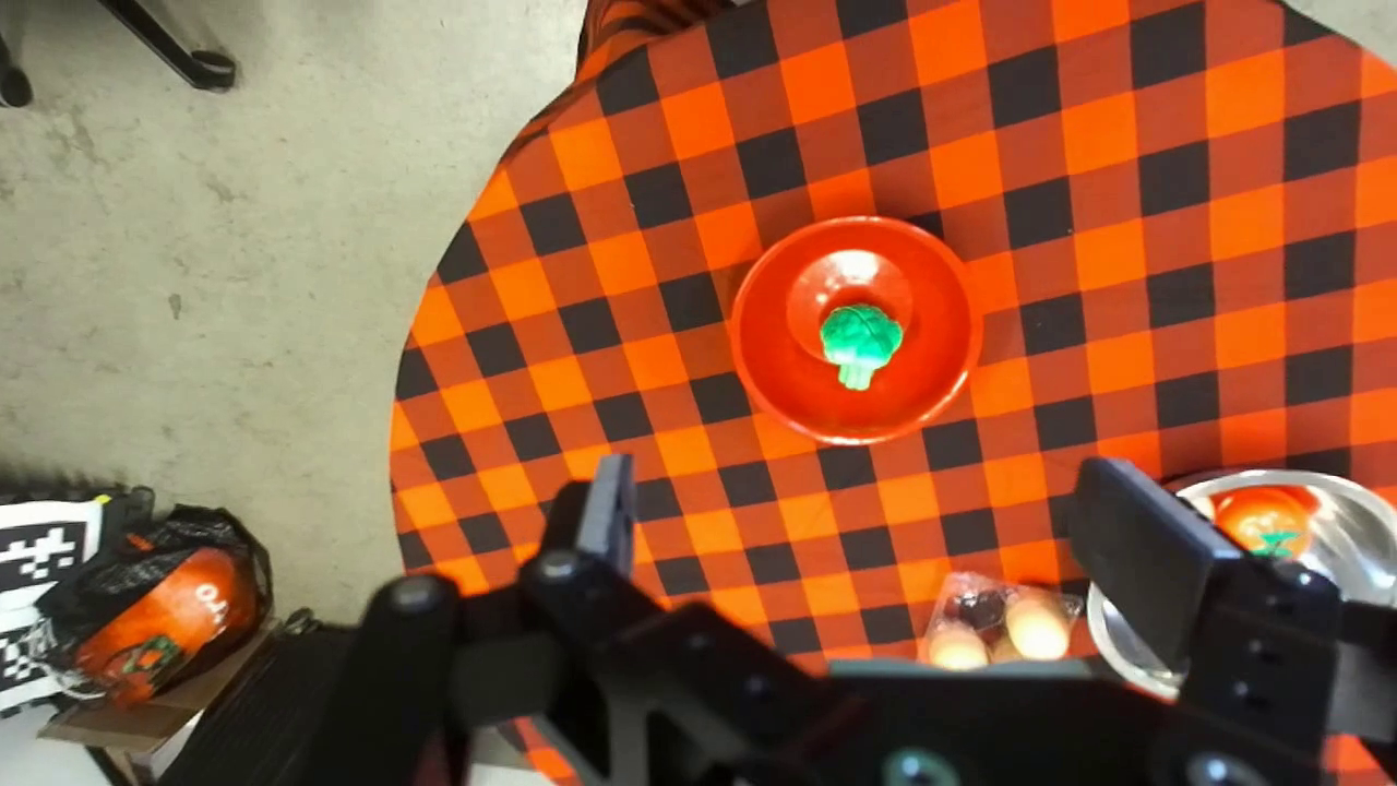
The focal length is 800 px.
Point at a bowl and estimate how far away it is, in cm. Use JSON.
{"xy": [928, 394], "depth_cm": 55.7}
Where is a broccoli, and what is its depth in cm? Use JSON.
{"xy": [861, 341], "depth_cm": 53.8}
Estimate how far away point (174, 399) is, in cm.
161.8
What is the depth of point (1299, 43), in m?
0.47
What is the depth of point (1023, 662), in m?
0.68
